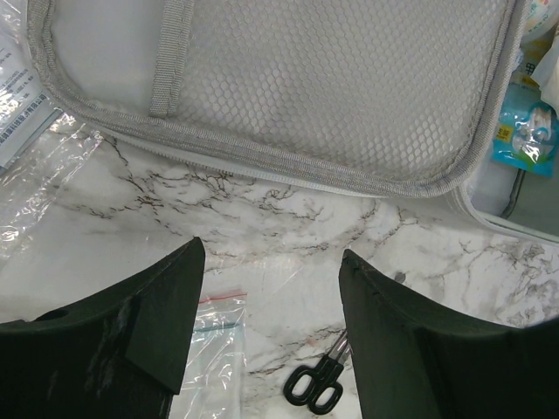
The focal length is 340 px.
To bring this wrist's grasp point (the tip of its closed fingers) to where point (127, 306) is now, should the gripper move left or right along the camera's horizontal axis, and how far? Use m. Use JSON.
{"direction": "left", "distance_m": 0.031}

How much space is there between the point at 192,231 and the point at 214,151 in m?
0.07

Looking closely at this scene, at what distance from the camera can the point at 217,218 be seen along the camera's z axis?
218mm

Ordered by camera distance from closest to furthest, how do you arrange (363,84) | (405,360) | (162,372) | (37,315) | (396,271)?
(405,360)
(162,372)
(363,84)
(37,315)
(396,271)

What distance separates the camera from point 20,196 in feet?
0.55

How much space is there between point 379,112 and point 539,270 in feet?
1.38

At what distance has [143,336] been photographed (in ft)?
0.29

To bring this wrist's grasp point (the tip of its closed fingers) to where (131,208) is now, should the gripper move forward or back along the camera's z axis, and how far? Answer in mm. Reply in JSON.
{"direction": "forward", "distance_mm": 43}

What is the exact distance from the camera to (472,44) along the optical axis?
161 millimetres

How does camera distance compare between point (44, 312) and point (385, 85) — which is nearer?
point (385, 85)

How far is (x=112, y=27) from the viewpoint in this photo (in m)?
0.15

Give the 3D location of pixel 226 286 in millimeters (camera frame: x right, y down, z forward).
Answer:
(-37, 49, 231)

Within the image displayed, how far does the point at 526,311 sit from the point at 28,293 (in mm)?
537

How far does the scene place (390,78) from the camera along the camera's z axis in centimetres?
16.0

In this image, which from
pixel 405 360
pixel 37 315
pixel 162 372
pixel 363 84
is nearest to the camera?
pixel 405 360

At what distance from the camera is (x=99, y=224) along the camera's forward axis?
0.612 ft

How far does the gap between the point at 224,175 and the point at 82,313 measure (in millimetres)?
146

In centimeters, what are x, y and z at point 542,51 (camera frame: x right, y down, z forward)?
(23.1, -14.3, 29.9)

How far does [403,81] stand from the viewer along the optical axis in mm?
161

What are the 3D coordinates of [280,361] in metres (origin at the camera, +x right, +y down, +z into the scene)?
(-0.001, 0.116, 0.267)

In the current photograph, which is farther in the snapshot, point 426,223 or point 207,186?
point 426,223

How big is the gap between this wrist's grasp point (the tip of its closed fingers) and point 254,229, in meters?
0.08

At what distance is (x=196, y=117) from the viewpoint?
0.16 meters

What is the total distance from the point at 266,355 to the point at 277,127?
0.18 metres

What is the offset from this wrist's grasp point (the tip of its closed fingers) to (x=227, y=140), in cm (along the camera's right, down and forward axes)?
(-1.9, -5.3, 1.2)

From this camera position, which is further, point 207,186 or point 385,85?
point 207,186

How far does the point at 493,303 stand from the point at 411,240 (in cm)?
18.3
